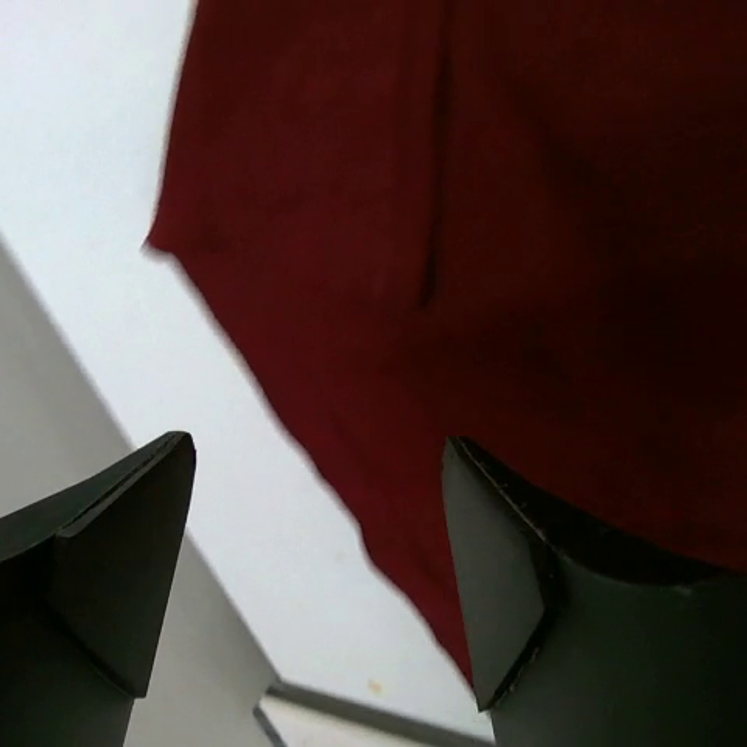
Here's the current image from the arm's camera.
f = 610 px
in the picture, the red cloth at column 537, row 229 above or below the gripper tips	above
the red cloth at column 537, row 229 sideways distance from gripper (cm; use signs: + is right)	6.1
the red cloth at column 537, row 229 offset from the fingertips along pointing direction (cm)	5.8
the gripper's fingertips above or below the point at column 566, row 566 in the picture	above
